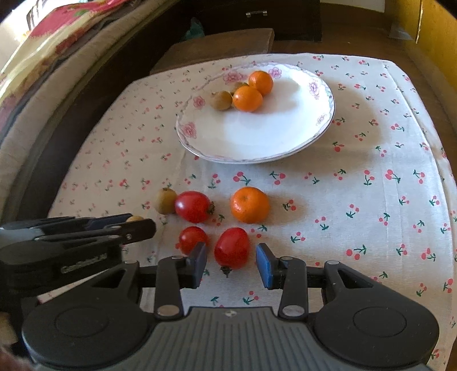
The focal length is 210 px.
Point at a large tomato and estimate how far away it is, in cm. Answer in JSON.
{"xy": [232, 245], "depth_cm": 16.8}
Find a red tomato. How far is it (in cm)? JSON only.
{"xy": [192, 205], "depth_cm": 19.3}
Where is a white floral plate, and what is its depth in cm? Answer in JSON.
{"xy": [296, 114], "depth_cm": 23.2}
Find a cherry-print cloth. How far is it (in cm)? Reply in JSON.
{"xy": [368, 199], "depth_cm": 17.2}
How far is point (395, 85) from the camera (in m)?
0.216
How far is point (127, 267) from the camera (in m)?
0.082
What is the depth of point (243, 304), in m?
0.164
